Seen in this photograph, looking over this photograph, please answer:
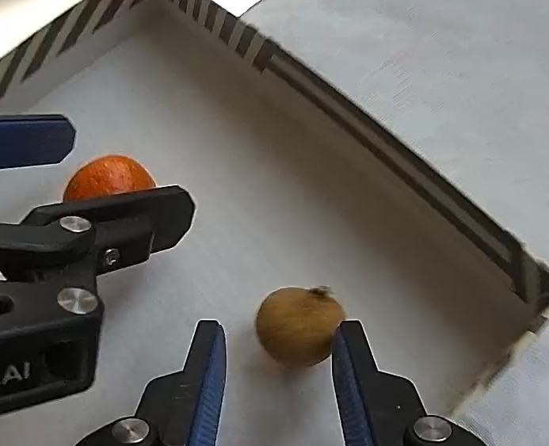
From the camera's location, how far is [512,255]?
0.387ft

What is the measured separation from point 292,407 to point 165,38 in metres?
0.17

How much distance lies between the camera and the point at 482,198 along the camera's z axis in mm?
161

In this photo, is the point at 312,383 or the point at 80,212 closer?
the point at 80,212

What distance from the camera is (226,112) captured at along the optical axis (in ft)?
0.63

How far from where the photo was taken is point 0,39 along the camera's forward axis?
5.471ft

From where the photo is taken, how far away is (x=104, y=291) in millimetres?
168

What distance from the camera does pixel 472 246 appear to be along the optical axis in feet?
0.43

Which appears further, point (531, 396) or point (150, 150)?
point (150, 150)

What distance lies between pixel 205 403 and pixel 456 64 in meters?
0.17

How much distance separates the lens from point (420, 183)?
13.6cm

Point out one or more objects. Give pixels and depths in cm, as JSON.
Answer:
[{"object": "mandarin", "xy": [108, 179], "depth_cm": 15.1}]

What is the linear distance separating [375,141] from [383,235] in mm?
31

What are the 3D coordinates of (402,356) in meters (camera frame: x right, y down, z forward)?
(0.038, 0.040, 0.139)

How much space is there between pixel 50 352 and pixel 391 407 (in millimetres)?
62

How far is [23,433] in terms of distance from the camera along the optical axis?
0.483ft

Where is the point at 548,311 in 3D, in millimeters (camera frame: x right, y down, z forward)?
(68, 22, 106)

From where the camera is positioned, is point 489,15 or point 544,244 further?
point 489,15
